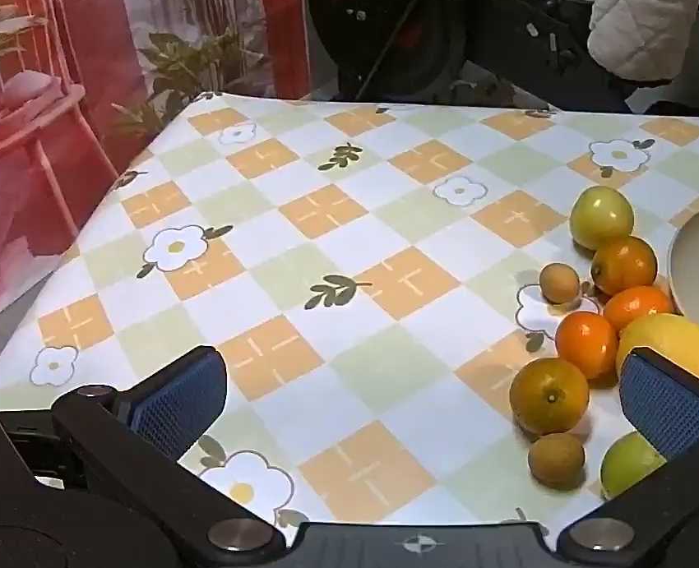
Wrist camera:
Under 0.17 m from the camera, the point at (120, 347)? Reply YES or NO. NO
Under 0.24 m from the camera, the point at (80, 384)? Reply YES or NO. NO
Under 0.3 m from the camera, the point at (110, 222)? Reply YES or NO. NO
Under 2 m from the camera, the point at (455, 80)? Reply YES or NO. YES
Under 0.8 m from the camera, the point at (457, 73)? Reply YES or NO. NO
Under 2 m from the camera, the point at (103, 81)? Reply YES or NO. YES
